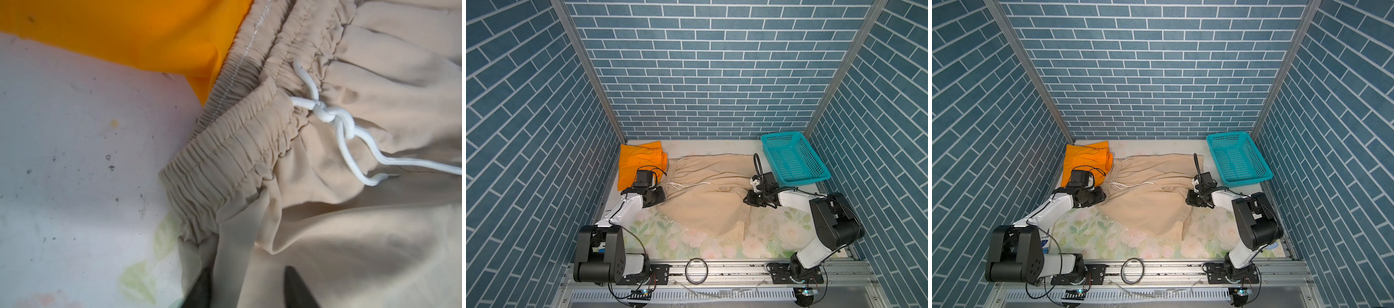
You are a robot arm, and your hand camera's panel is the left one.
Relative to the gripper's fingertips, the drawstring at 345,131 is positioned 7 centimetres to the right, 4 centimetres up and 7 centimetres forward.
